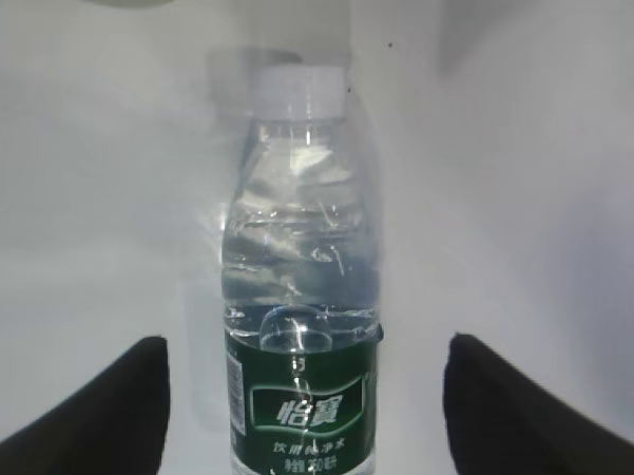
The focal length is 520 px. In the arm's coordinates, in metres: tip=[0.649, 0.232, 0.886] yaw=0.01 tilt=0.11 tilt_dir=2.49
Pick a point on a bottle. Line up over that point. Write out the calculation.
Bottle: at (300, 279)
Where the gripper would land: (320, 275)
Gap right in the picture ≈ -0.006 m
Gap up in the picture ≈ -0.001 m
Picture right, in the arm's axes = (cos(yaw), sin(yaw)) = (cos(0.01), sin(0.01)) = (1.000, 0.010)
Picture up, in the arm's axes = (-sin(yaw), cos(yaw)) = (-0.010, 1.000)
Move = gap right * picture right + gap up * picture up = -0.006 * (1.000, 0.010) + (-0.001) * (-0.010, 1.000) = (-0.006, -0.001) m
Target = tip + move = (0.649, 0.232) + (-0.006, -0.001) = (0.643, 0.231) m
Length of the move = sqrt((-0.006)^2 + (-0.001)^2) = 0.006 m
Already lined up (within 0.02 m)? 0.006 < 0.02, so yes
